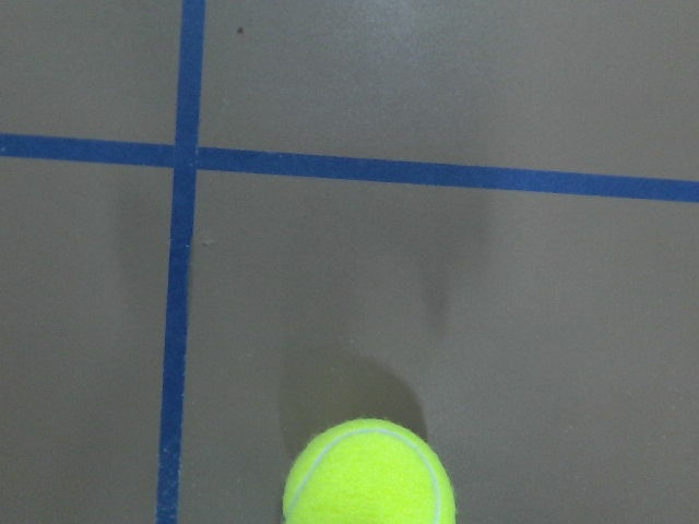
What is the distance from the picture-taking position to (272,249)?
0.229 meters

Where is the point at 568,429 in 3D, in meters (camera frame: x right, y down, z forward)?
(0.106, 0.082, 0.243)

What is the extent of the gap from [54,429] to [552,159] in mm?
260

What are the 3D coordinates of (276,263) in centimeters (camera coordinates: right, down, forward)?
(-3.3, 0.2, 22.9)

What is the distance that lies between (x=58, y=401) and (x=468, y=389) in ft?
0.619

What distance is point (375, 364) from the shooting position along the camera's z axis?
23.5 centimetres

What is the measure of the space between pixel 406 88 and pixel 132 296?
0.508ft

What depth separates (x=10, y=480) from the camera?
0.230 metres

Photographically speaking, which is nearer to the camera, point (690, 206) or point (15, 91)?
point (15, 91)

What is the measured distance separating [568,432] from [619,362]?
0.137ft

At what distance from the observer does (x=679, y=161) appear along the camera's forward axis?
0.775ft

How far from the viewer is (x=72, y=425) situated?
230mm

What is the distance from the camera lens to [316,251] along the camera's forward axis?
0.230m

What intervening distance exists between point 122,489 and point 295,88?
0.200 m

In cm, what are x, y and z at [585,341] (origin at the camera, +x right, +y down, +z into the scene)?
(11.3, 3.9, 24.0)

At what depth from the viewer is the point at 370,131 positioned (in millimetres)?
228

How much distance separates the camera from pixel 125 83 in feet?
0.723

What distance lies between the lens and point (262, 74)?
0.223m

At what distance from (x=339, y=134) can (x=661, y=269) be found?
0.165 metres
